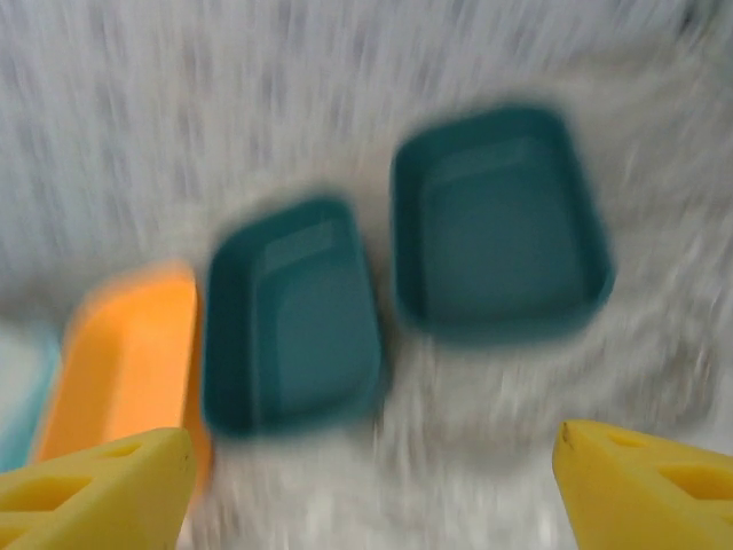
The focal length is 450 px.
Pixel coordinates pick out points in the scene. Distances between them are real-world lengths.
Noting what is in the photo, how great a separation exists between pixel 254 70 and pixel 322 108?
9.1cm

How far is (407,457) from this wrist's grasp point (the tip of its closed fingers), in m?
0.285

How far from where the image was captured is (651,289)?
1.158 feet

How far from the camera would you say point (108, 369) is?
1.625 feet

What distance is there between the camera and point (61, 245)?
68.4cm

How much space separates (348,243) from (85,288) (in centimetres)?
40.3

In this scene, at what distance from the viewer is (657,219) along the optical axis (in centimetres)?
38.0

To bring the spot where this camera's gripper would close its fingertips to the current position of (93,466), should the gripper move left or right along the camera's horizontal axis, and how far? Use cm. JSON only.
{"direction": "left", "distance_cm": 4.6}

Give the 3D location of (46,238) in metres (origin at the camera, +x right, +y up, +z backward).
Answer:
(-0.486, 0.055, -0.669)

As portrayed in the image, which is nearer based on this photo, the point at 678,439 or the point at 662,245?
the point at 678,439

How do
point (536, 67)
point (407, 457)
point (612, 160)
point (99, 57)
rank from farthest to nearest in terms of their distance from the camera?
point (536, 67), point (99, 57), point (612, 160), point (407, 457)

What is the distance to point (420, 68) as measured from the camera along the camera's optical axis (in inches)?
20.81

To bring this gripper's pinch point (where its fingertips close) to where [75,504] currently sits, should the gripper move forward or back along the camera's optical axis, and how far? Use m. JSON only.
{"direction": "back", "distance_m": 0.031}

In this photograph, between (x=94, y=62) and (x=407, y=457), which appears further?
(x=94, y=62)

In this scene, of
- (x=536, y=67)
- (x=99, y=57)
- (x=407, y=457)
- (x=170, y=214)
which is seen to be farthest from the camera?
(x=170, y=214)

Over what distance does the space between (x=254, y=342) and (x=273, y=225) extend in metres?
0.126

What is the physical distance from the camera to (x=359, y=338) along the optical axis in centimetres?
42.0

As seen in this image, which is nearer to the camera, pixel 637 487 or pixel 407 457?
pixel 637 487

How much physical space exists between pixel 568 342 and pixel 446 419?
11.6 centimetres

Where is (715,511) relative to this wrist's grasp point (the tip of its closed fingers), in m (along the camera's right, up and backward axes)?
(0.044, 0.005, 0.036)

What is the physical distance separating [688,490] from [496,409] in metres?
0.292

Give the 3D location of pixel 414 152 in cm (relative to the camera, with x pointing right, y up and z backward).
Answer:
(4.7, 12.6, -45.9)

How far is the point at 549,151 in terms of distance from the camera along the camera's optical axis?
43.6 centimetres

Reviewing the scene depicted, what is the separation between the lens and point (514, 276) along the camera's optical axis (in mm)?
396

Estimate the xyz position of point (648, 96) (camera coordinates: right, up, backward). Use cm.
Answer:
(28.5, 18.1, -44.9)

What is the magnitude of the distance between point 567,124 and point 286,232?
0.971 ft

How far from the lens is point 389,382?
390mm
